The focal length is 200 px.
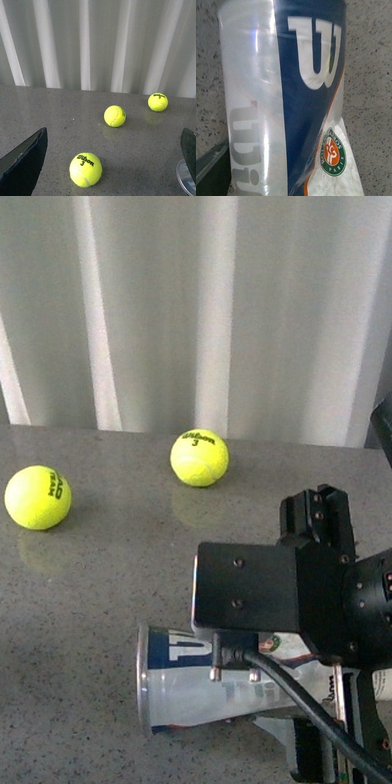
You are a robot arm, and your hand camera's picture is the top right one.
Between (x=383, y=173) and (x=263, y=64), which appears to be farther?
(x=383, y=173)

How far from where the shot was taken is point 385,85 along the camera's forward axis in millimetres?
193

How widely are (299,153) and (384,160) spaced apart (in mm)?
143

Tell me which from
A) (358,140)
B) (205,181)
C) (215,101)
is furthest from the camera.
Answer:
(358,140)

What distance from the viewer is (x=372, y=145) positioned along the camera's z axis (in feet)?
0.600

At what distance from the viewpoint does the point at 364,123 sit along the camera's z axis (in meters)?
0.181

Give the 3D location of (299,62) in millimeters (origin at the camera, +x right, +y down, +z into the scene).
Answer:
(2, -13, 75)

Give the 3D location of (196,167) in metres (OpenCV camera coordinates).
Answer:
(-0.035, 0.025, 0.073)

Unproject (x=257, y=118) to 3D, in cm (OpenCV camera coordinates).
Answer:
(-1.3, 0.8, 7.4)

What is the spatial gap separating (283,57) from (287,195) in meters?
0.052

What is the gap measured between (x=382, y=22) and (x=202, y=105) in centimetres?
18.1

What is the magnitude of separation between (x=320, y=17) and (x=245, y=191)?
0.073 meters

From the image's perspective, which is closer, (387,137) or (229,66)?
(229,66)

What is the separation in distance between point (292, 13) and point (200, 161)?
65 millimetres

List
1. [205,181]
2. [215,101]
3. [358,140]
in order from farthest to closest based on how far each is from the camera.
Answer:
[358,140]
[215,101]
[205,181]

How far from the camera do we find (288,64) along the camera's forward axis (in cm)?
7.4

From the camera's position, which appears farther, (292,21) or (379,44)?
(379,44)

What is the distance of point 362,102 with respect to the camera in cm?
18.1

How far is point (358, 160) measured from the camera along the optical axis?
0.577 ft

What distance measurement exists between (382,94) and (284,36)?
150mm

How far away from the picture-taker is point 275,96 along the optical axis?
0.240 feet

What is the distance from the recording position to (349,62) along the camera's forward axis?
0.587 ft

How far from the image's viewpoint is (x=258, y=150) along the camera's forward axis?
0.074 m
